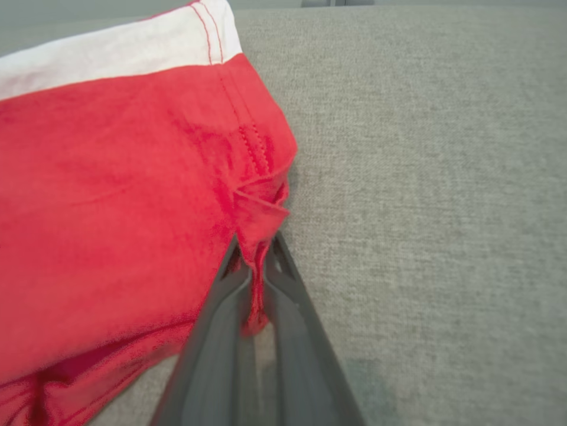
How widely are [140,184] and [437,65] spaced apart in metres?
0.151

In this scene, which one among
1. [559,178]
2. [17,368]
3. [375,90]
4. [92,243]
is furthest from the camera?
[375,90]

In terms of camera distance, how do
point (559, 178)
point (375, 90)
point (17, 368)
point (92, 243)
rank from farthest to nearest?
point (375, 90), point (559, 178), point (92, 243), point (17, 368)

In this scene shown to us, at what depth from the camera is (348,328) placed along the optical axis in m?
0.090

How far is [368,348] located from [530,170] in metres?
0.092

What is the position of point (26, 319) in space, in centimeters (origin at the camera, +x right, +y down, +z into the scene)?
(-7.8, 3.3, 7.9)

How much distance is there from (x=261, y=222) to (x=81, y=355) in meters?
0.066

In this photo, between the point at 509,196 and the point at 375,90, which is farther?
the point at 375,90

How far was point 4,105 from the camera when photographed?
120 mm

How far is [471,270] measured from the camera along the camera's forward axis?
0.321 feet

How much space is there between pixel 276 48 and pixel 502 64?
0.113 meters

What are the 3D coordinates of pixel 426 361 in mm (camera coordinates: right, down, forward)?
(39, 41, 86)

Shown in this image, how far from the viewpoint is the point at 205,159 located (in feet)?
0.354

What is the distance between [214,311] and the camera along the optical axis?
0.224ft

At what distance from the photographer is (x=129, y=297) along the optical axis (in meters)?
0.084

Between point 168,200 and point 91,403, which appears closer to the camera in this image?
point 91,403

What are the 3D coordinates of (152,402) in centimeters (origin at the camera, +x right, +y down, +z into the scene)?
(-3.7, 5.3, 7.7)

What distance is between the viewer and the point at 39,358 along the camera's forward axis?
73mm

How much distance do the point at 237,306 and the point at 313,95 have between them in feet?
0.354

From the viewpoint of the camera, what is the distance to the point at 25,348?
0.074m

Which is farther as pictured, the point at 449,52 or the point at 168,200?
the point at 449,52

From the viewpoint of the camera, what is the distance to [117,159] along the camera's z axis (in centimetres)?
10.9

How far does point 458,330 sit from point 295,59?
0.143 meters
